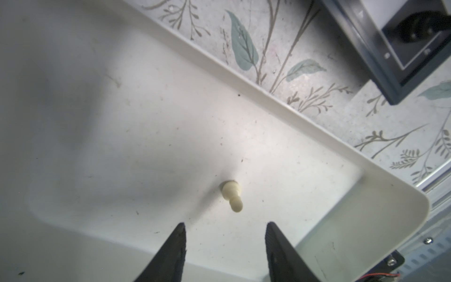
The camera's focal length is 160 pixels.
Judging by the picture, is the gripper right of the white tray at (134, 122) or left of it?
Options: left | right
right
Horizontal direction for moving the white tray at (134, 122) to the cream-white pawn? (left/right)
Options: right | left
right
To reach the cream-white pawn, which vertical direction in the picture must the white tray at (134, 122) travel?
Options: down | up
down
